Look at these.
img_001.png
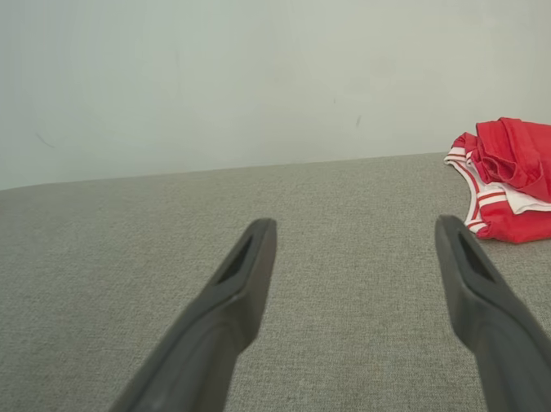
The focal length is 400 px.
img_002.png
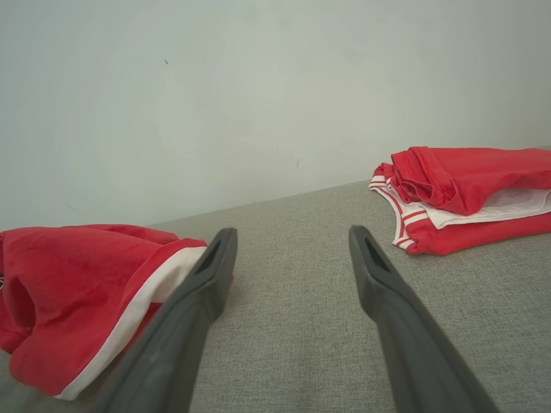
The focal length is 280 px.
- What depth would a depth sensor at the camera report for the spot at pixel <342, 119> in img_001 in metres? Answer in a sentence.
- Along the camera's viewing axis, the spot at pixel <342, 119> in img_001 is 0.605 m out.
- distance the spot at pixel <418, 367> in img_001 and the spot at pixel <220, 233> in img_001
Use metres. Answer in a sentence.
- The real-world distance between the spot at pixel <418, 367> in img_001 and the spot at pixel <220, 233> in img_001 is approximately 0.210 m.
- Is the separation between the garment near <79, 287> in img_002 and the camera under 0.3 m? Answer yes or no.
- yes
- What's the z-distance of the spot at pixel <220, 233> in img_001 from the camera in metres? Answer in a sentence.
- The camera is separated from the spot at pixel <220, 233> in img_001 by 0.368 m.
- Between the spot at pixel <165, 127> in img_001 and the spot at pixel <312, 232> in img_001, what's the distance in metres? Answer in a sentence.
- The straight-line distance between the spot at pixel <165, 127> in img_001 and the spot at pixel <312, 232> in img_001 is 0.451 m.
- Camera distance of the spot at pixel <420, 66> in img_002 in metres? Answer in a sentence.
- The spot at pixel <420, 66> in img_002 sits 0.446 m from the camera.
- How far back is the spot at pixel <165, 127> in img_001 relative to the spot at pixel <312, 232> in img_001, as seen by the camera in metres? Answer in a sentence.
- The spot at pixel <165, 127> in img_001 is farther from the camera than the spot at pixel <312, 232> in img_001 by 0.370 m.
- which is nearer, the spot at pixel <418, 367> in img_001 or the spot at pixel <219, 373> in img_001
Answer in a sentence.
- Looking at the spot at pixel <418, 367> in img_001 and the spot at pixel <219, 373> in img_001, what sits nearer the lens is the spot at pixel <219, 373> in img_001.
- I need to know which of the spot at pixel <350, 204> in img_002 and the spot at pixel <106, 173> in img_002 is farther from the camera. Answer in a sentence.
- Looking at the spot at pixel <350, 204> in img_002 and the spot at pixel <106, 173> in img_002, the one further back is the spot at pixel <106, 173> in img_002.
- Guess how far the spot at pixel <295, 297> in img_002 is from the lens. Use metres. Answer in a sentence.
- Relative to the camera, the spot at pixel <295, 297> in img_002 sits at a depth of 0.234 m.
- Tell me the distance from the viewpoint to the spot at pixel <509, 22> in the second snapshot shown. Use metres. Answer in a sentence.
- The spot at pixel <509, 22> in the second snapshot shown sits 0.392 m from the camera.
